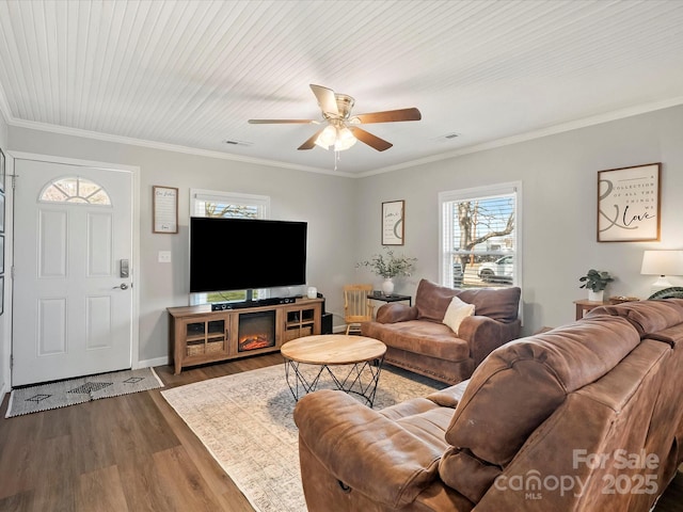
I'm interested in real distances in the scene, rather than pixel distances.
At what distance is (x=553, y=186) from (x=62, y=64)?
4158 millimetres

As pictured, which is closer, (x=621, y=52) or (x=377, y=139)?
(x=621, y=52)

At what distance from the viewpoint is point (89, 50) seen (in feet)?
7.45

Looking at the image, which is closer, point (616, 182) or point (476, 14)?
point (476, 14)

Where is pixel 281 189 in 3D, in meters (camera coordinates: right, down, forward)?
(-0.83, -0.92, 5.21)

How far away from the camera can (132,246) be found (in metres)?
4.11

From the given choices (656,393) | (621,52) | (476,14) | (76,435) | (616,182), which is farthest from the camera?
(616,182)

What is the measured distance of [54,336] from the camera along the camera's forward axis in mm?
3707

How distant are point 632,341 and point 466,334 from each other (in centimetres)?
223

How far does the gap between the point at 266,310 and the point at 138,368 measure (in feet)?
4.94

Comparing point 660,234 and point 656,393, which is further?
point 660,234

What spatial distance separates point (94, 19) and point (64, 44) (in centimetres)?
40

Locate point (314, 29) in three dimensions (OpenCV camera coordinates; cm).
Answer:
(-15, -123, 205)

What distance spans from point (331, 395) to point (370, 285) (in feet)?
12.8

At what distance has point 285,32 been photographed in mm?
2080

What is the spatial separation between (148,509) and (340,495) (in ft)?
3.93

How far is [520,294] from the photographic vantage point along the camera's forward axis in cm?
385

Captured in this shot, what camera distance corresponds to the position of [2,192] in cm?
315

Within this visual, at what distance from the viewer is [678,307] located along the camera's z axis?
168 cm

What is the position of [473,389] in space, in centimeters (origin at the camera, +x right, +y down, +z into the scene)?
(37, 38, 106)

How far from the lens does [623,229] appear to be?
326 cm

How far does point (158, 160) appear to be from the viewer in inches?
168

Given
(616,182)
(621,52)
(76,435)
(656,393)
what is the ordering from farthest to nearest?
(616,182) → (76,435) → (621,52) → (656,393)
